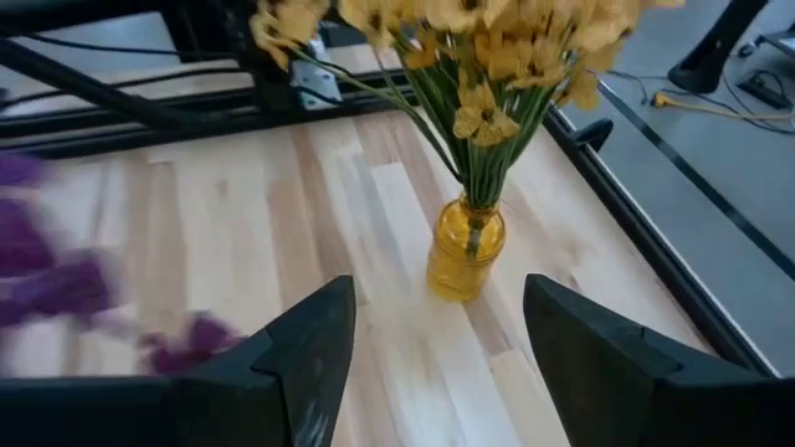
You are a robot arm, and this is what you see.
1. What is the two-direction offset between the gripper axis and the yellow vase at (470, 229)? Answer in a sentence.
Shift 2 in to the right and 3 in down.
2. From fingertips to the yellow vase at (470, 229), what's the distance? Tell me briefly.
10 in away.
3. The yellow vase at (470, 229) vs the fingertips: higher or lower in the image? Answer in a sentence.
The yellow vase at (470, 229) is higher in the image.
